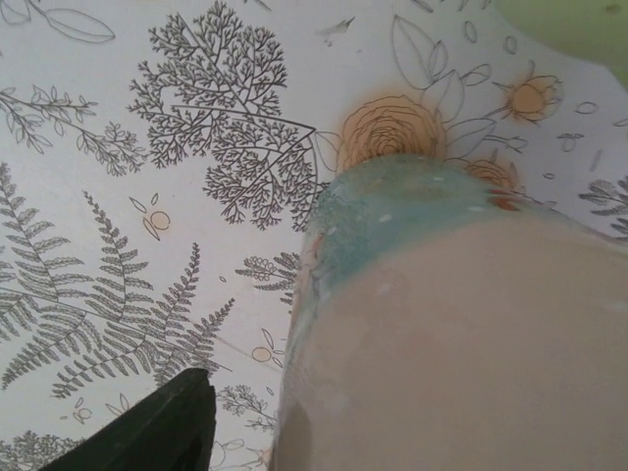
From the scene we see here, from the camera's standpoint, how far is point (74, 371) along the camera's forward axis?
0.617ft

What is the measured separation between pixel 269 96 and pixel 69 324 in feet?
0.410

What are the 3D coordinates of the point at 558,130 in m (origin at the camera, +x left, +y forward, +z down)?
(-0.093, 0.156, -0.040)

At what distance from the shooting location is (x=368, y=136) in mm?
154

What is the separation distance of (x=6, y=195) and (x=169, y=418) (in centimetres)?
13.2

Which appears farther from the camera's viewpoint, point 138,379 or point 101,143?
point 138,379

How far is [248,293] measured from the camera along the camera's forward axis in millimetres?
177

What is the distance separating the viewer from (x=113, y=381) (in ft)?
0.625

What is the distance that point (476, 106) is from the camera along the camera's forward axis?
0.496 feet

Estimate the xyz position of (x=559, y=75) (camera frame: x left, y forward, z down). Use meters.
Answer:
(-0.089, 0.148, -0.058)

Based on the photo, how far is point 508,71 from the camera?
147mm

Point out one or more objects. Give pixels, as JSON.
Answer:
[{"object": "beige patterned mug", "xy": [524, 334]}]

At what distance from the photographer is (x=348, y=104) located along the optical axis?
14.9 cm

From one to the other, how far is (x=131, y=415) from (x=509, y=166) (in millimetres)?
151

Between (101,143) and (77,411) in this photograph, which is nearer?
(101,143)

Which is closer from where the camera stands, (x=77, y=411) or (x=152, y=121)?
(x=152, y=121)

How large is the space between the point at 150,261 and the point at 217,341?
0.149 ft

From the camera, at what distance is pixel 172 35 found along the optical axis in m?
0.139
